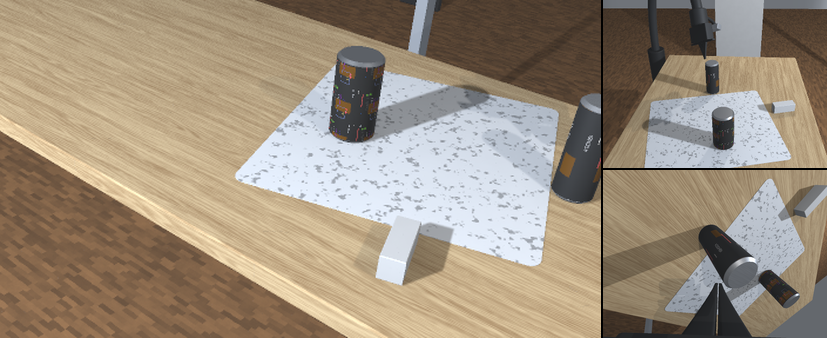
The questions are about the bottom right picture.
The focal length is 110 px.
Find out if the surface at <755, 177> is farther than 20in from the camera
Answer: Nope.
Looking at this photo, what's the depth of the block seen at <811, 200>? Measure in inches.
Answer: Along the camera's viewing axis, the block seen at <811, 200> is 10.7in out.
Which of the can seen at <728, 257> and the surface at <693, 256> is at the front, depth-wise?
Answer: Of the two, the can seen at <728, 257> and the surface at <693, 256>, the one nearest the camera is the can seen at <728, 257>.
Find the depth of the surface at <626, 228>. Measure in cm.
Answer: Measured from the camera, the surface at <626, 228> is 18.2cm away.
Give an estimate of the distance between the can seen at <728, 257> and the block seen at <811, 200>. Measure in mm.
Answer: A string stretched from the can seen at <728, 257> to the block seen at <811, 200> would measure 305mm.
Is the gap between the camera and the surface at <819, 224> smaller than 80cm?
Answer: Yep.
